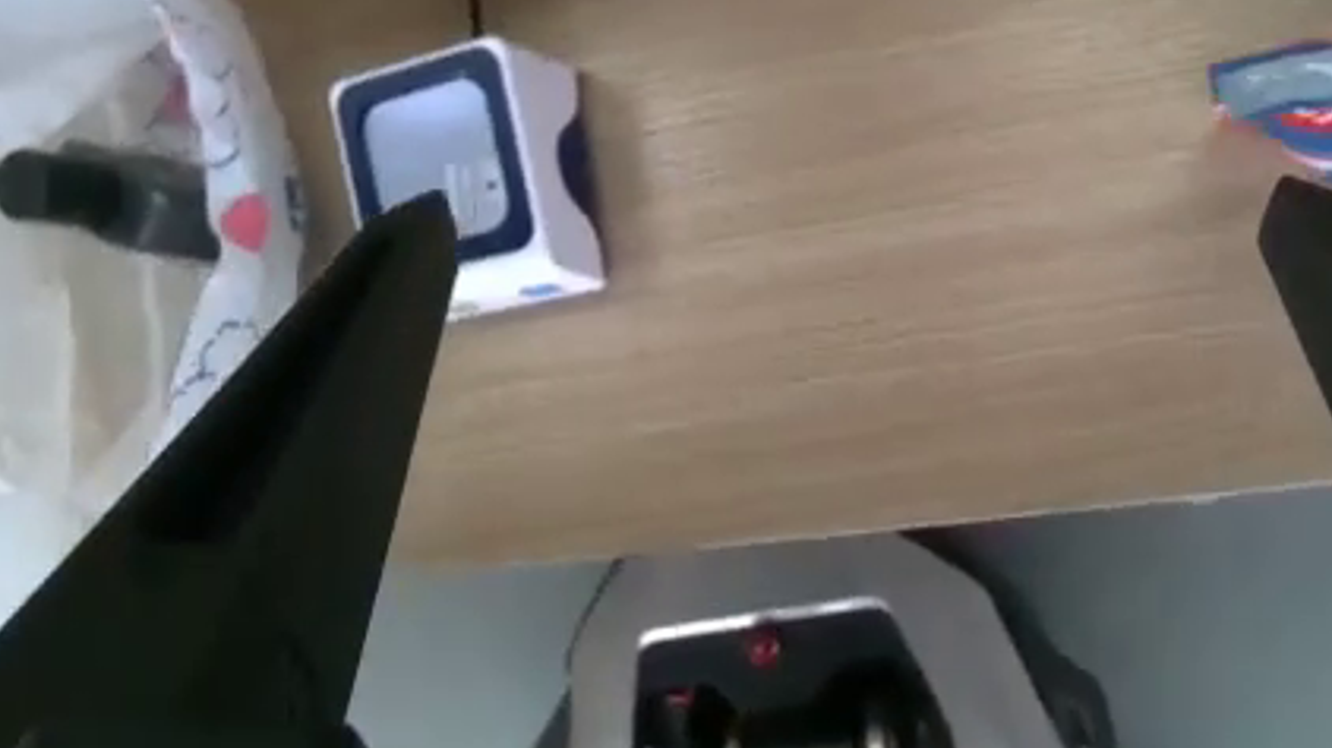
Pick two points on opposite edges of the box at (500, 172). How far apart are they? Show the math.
Physical size ≈ 10.9 cm
Endpoints: (353, 202), (588, 155)
Apparent size = sqrt((588 - 353)^2 + (202 - 155)^2) = 240 px
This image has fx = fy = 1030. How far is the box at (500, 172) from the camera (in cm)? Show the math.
Distance from the camera = focal length * physical size / apparent size = 1030 * 10.9 / 240 = 46.8 cm
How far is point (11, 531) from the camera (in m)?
0.472
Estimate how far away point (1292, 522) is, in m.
1.090
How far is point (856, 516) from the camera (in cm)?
45.6
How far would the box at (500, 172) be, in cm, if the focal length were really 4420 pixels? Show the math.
Distance from the camera = focal length * physical size / apparent size = 4420 * 10.9 / 240 = 200.7 cm
